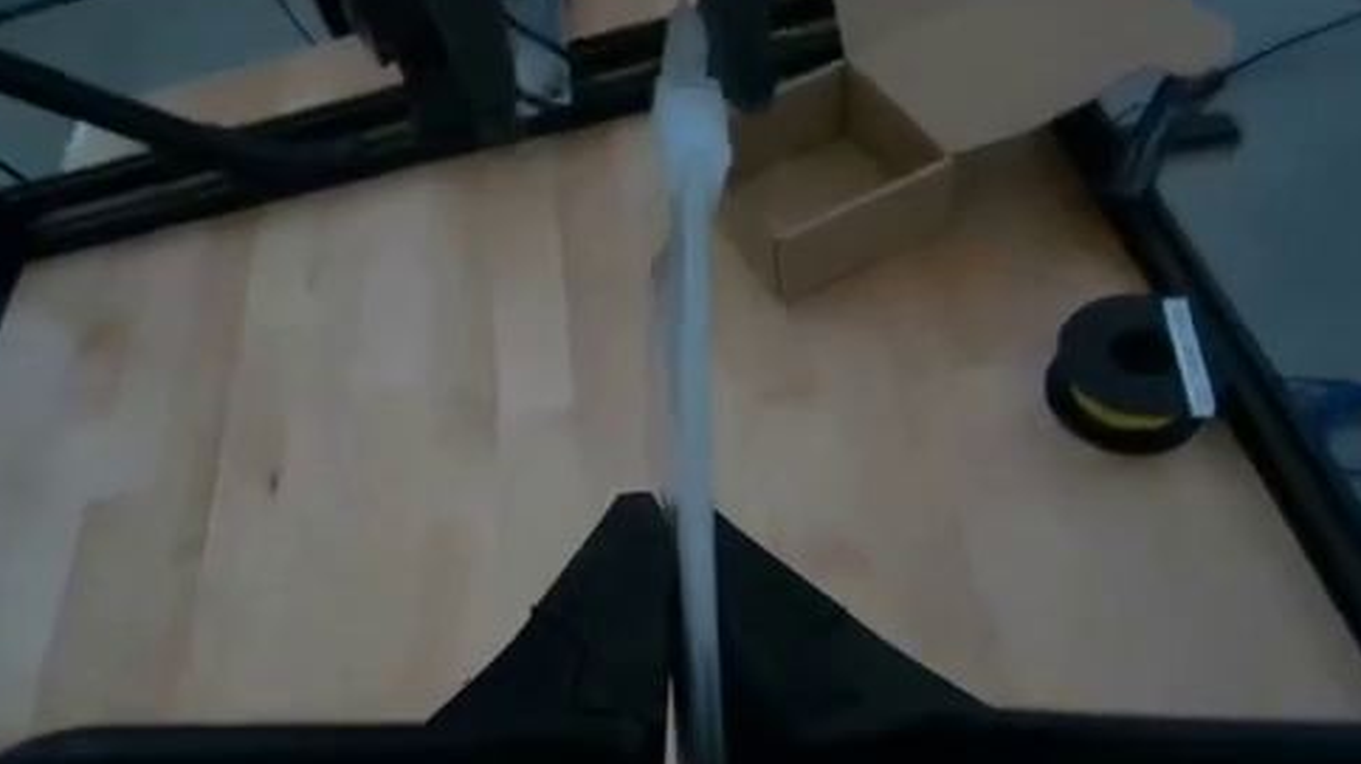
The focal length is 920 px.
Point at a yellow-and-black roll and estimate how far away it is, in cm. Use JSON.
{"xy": [1114, 390], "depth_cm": 39.9}
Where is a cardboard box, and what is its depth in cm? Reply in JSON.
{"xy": [996, 26], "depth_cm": 49.7}
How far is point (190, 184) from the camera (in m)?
0.67
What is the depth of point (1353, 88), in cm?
136.0
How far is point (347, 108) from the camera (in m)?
0.67
